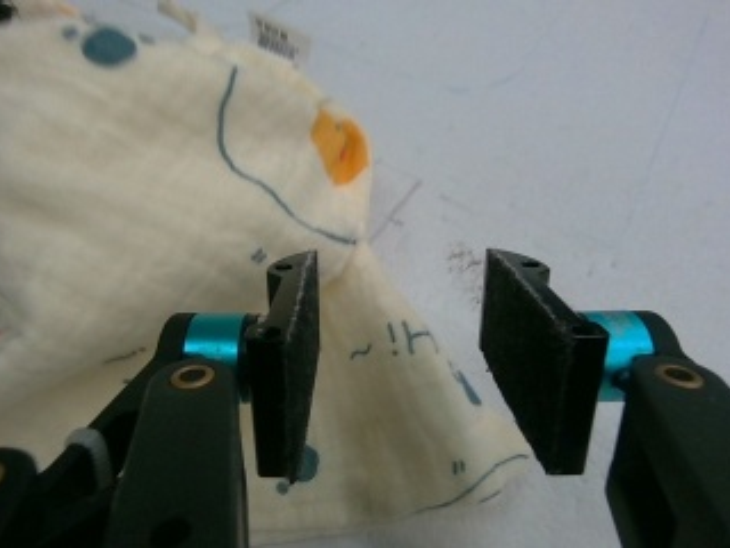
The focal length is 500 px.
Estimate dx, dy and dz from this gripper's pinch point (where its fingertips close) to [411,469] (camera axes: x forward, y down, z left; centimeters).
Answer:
(0.3, 3.9, -0.5)

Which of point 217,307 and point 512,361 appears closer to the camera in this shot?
point 512,361

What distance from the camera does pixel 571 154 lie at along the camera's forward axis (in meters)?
0.212

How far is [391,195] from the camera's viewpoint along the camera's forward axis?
0.193 m

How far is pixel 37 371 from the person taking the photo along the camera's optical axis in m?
0.112

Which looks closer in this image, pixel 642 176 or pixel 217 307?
pixel 217 307

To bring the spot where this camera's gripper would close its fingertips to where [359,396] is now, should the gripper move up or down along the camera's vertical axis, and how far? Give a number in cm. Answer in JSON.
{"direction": "down", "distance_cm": 2.6}

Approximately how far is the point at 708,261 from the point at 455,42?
0.161m

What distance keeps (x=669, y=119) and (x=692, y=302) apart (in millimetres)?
104

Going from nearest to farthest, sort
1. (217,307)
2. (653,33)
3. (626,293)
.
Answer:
(217,307), (626,293), (653,33)

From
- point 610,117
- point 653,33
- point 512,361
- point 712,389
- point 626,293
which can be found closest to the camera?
point 712,389

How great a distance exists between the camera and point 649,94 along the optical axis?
0.240 metres

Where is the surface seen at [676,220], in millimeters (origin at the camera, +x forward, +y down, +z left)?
(192, -21, -119)

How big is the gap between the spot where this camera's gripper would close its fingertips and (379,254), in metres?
0.064

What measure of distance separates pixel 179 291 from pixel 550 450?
91mm

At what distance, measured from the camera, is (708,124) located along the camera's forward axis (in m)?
0.228

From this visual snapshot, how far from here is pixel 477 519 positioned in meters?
0.127

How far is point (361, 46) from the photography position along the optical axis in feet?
0.832

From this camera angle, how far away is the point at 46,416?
0.393ft

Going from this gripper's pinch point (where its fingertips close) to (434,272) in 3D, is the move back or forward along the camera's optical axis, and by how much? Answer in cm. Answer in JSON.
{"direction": "forward", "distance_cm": 6.0}

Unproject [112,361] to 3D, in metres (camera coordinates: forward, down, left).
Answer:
(0.124, 0.022, 0.064)

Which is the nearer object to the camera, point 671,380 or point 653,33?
point 671,380

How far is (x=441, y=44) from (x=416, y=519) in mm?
227

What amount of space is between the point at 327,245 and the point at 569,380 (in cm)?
8.6

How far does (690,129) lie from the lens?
0.740 ft

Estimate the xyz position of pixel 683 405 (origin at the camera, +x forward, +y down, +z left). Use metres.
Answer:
(0.062, 0.016, -0.039)

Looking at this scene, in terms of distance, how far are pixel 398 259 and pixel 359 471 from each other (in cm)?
7.4
